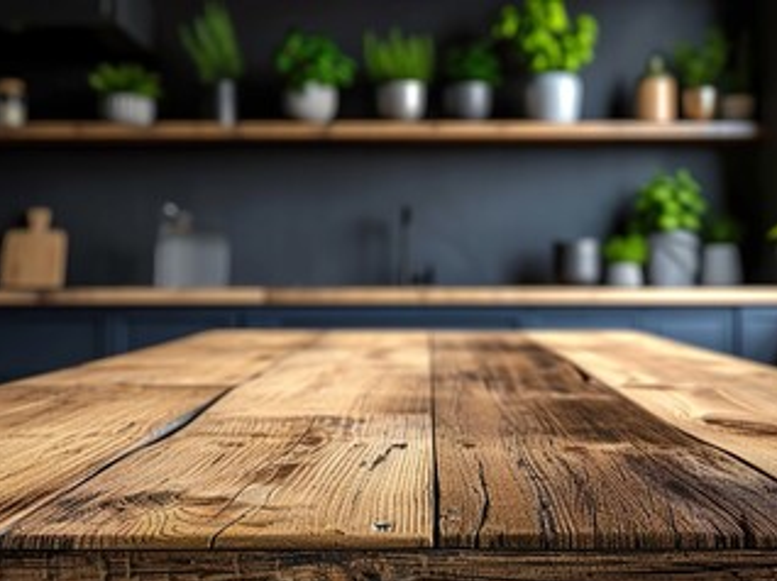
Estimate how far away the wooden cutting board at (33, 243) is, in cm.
388.7
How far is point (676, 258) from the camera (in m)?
3.756
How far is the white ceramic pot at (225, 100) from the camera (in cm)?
380.5
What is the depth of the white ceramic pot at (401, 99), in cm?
379.7
